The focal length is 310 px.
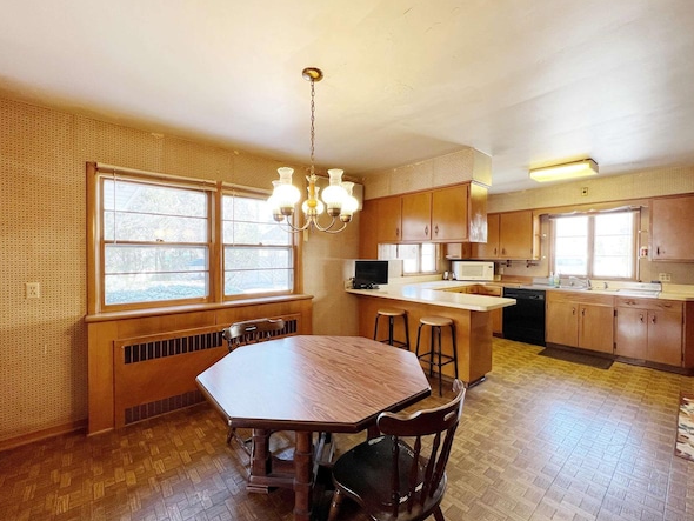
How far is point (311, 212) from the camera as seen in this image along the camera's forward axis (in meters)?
2.00

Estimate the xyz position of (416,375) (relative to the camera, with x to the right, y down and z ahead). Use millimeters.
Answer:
(404, 666, 1789)

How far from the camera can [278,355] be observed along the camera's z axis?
6.95 feet

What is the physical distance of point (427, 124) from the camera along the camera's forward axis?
2.65 metres

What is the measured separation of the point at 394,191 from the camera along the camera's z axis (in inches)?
163

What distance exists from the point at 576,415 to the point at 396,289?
2.37 m

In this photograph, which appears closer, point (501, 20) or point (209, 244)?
point (501, 20)

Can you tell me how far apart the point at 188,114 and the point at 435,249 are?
4659 millimetres

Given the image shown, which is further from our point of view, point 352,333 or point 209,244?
point 352,333

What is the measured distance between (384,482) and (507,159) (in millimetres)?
3585

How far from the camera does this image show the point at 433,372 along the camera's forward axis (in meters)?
3.72

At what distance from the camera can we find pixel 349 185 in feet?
7.07

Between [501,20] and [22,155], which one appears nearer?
[501,20]

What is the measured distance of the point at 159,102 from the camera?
2.30 metres

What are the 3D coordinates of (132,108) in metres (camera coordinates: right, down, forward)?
(-1.66, -1.17, 2.40)

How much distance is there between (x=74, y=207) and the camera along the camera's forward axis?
2512 millimetres

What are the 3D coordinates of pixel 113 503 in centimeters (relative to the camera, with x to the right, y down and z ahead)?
(-134, 139, 177)

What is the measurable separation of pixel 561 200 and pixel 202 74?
5.30m

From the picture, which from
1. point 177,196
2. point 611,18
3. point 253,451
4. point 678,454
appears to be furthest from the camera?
point 177,196

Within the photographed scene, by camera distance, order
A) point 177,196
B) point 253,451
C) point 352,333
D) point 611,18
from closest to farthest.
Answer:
point 611,18 → point 253,451 → point 177,196 → point 352,333

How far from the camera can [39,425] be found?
2.40 meters

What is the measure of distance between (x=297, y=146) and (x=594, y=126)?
272 centimetres

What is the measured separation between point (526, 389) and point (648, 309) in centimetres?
216
